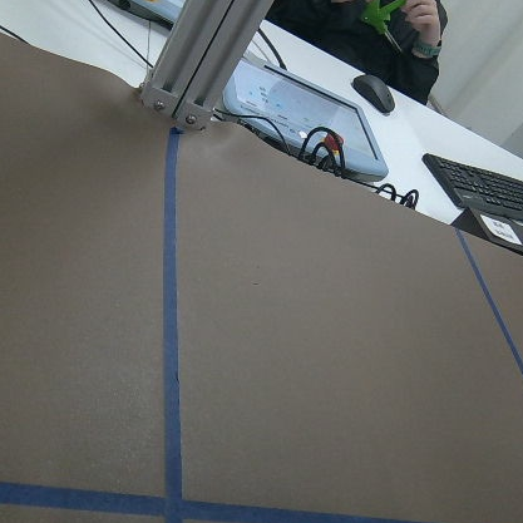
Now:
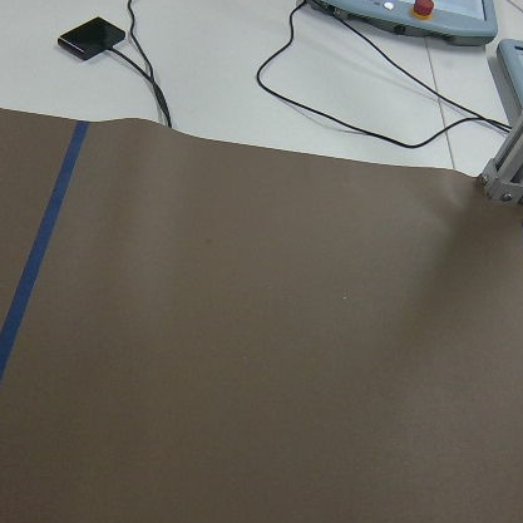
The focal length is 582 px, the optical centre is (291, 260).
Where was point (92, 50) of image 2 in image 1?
out of view
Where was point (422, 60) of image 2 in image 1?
[140, 34]
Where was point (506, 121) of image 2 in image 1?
hidden
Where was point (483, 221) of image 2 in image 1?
[130, 119]
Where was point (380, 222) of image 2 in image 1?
[13, 86]
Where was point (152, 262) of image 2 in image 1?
out of view
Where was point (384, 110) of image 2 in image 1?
[86, 57]
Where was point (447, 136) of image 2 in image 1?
hidden
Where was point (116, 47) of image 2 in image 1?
out of view
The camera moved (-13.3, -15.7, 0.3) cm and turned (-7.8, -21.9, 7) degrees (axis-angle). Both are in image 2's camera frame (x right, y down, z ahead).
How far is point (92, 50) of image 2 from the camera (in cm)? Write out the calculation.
Match in image 1: out of view, so can't triangulate
Depth: about 72.4 cm
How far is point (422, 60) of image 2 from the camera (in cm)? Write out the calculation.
Match in image 1: (140, 34)
Lens distortion: small
With the camera's turn undone = (140, 34) rotated by (7.8, 21.9, -7) degrees = (331, -46)
Disparity in y = -46 - 60 = -106 px
Pixels from centre = -46 - 260 = -306 px
Depth = (focal length * move down - pixels from centre * move ahead) / disparity = (582 * (-15.7) - (-306) * 0.3) / (-106) = (-9137.4 - (-91.8)) / (-106) = -9045.6 / (-106) = 85.3 cm
